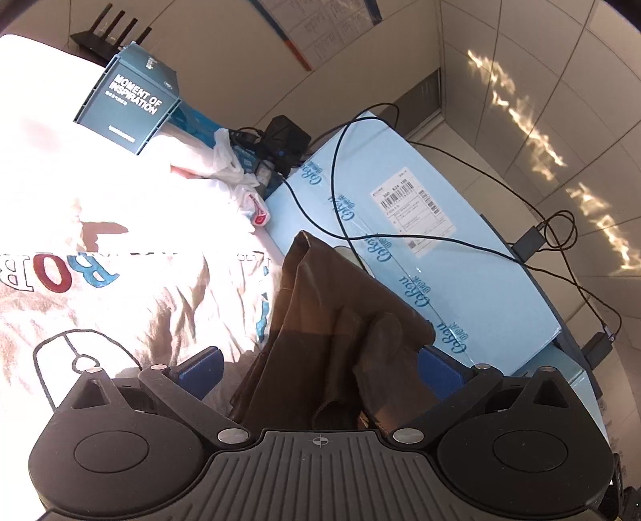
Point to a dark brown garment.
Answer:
(321, 321)

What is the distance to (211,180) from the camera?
0.38 meters

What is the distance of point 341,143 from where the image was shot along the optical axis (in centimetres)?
47.4

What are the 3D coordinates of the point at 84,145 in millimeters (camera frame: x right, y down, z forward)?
(-262, -143, 228)

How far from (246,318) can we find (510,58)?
2757mm

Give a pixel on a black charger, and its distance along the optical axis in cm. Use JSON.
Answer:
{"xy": [287, 136], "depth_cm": 52.0}

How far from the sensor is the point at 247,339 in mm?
245

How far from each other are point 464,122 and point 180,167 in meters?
4.06

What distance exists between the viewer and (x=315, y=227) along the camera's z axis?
0.47 m

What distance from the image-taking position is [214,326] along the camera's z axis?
0.22 metres

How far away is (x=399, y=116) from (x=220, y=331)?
374.1 centimetres

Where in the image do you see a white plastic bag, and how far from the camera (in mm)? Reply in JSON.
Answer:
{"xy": [228, 156], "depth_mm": 425}

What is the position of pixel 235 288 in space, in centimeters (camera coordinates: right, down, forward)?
(-7.8, 1.2, 26.1)

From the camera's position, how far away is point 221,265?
255mm

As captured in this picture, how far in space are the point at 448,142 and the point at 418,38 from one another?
199.0cm

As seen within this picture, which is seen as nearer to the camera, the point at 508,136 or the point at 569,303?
the point at 508,136

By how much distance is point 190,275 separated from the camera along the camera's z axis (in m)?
0.21

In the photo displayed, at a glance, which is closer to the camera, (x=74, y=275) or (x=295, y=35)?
(x=74, y=275)

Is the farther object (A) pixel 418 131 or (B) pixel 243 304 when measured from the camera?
(A) pixel 418 131

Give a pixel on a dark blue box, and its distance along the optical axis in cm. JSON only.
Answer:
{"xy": [128, 100], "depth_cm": 25.5}

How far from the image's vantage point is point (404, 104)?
3023mm

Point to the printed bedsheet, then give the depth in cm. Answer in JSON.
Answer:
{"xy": [120, 289], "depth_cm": 15.4}
